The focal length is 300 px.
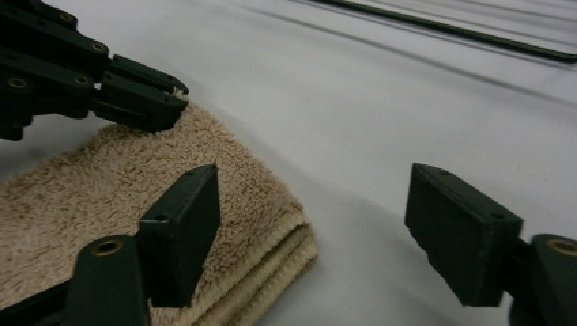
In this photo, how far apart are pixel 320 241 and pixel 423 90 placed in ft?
0.32

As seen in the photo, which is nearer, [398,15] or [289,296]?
[289,296]

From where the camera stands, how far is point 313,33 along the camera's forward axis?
0.633 ft

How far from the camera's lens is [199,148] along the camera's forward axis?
0.470 ft

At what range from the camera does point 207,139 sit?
145 mm

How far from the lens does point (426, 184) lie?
0.275 ft

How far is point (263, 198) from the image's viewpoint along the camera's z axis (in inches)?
4.72

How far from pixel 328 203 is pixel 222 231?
1.97 inches

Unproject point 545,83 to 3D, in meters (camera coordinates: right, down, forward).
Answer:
(0.126, -0.039, 0.144)

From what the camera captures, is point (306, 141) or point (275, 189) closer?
point (275, 189)

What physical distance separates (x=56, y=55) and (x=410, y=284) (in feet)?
0.60

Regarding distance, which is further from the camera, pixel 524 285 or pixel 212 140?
pixel 212 140

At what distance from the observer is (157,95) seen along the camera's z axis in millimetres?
147

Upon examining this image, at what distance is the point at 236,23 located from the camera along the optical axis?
21.3cm

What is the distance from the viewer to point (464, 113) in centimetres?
14.3

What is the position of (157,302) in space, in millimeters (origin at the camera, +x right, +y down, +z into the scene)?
(-29, 31, 66)

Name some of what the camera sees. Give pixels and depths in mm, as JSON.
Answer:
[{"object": "towel", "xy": [102, 197], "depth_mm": 138}]

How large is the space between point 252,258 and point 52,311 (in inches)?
2.45
